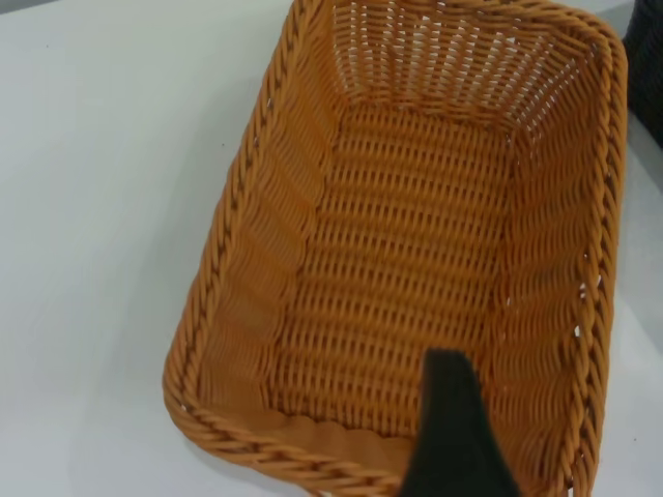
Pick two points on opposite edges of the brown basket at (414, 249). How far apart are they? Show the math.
Real size ≈ 22.4 cm
Edges: (209, 231), (615, 262)
Size in the image = √((615 − 209)² + (262 − 231)²) = 407 px
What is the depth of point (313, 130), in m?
0.46
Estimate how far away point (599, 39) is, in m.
0.41
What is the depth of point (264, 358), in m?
0.42
